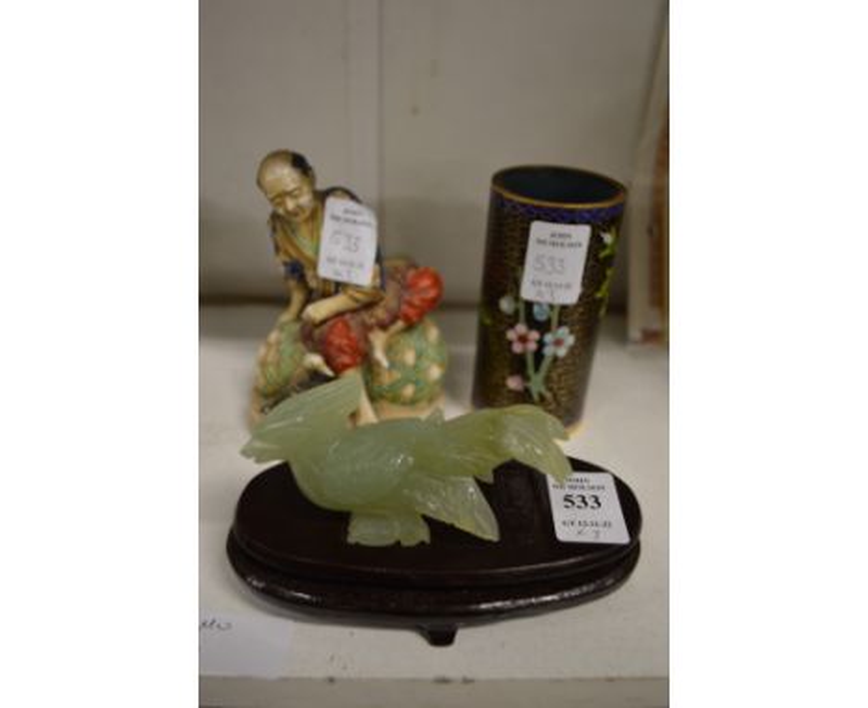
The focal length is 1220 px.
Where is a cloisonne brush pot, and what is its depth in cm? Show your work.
Location: (546, 286)
Endpoints: (527, 401), (562, 167)
Apparent span = √((562 - 527)² + (401 - 167)²) = 237 px
True span ≈ 10.5 cm
Distance = focal length · true span / apparent span = 1220 · 10.5 / 237 = 54.1 cm
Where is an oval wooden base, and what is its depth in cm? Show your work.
Location: (431, 571)
Endpoints: (230, 556), (635, 564)
Apparent span = √((635 - 230)² + (564 - 556)²) = 405 px
True span ≈ 15.2 cm
Distance = focal length · true span / apparent span = 1220 · 15.2 / 405 = 45.8 cm
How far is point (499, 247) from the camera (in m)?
0.543
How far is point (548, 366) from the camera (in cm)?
55.3
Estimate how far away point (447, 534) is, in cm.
47.3
